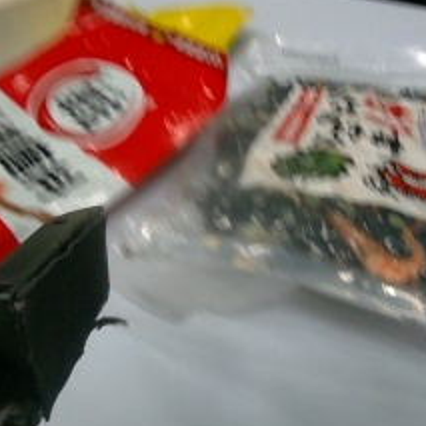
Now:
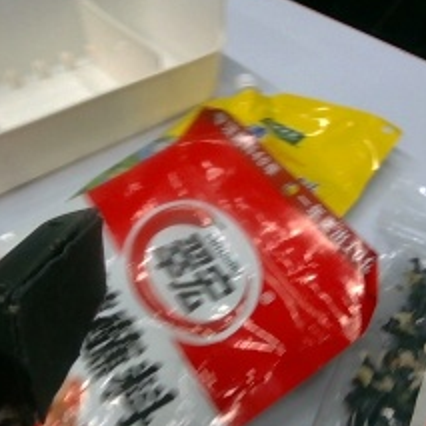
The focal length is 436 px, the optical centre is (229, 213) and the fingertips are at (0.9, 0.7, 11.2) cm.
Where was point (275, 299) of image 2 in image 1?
[157, 106]
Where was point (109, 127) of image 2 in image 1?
[4, 41]
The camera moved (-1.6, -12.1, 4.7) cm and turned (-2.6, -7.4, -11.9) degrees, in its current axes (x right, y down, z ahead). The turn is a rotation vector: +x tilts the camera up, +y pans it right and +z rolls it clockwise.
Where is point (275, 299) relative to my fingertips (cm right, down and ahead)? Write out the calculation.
In image 1: (157, 106)
Lens distortion: small
With the camera's turn undone = (157, 106) rotated by (2.6, 7.4, 11.9) degrees = (239, 79)
Shift in y = 79 - 299 = -220 px
Pixels from centre = 79 - 213 = -134 px
Depth = (focal length · move down - pixels from centre · move ahead) / shift = (436 · (-12.1) - (-134) · 4.7) / (-220) = (-5275.6 - (-629.8)) / (-220) = -4645.8 / (-220) = 21.1 cm
Right of the camera = (x - centre x) · depth / focal length = (275 - 229) · 21.1 / 436 = 2.2 cm
Down from the camera = (y - centre y) · depth / focal length = (299 - 213) · 21.1 / 436 = 4.2 cm
Offset = (right, down, depth) - fingertips = (2.2, 4.2, 21.1) - (0.9, 0.7, 11.2) = (1.3, 3.5, 9.9) cm
Between the fingers? no
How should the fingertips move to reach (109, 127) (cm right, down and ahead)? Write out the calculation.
In image 1: (4, 41)
Lens distortion: small
With the camera's turn undone = (4, 41) rotated by (2.6, 7.4, 11.9) degrees = (107, -9)
Shift in y = -9 - 127 = -136 px
Pixels from centre = -9 - 213 = -222 px
Depth = (focal length · move down - pixels from centre · move ahead) / shift = (436 · (-12.1) - (-222) · 4.7) / (-136) = (-5275.6 - (-1043.4)) / (-136) = -4232.2 / (-136) = 31.1 cm
Right of the camera = (x - centre x) · depth / focal length = (109 - 229) · 31.1 / 436 = -8.6 cm
Down from the camera = (y - centre y) · depth / focal length = (127 - 213) · 31.1 / 436 = -6.1 cm
Offset = (right, down, depth) - fingertips = (-8.6, -6.1, 31.1) - (0.9, 0.7, 11.2) = (-9.5, -6.8, 19.9) cm
Between the fingers? no
